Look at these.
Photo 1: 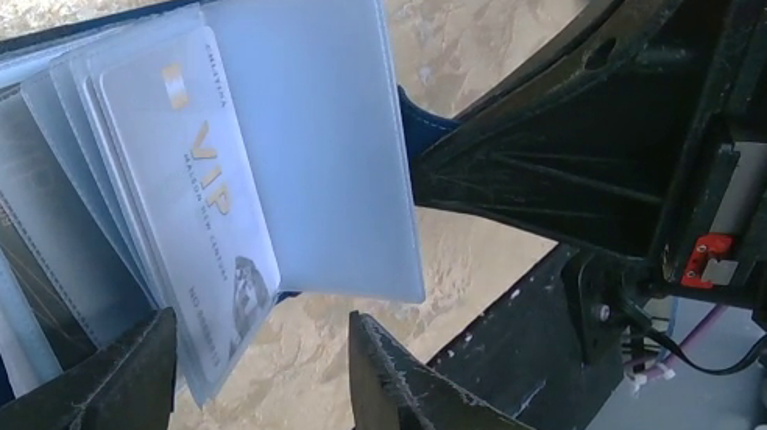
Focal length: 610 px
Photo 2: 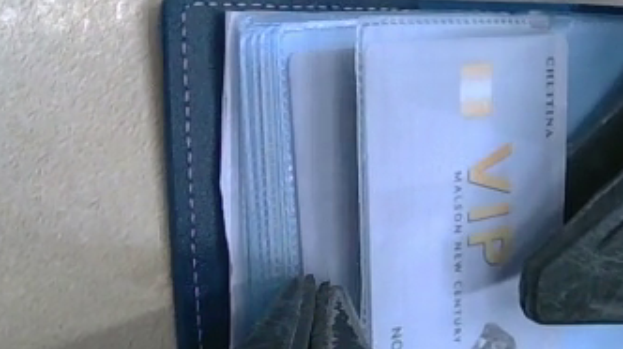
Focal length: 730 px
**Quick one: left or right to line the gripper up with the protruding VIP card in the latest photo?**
right

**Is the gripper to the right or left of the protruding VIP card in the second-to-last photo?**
right

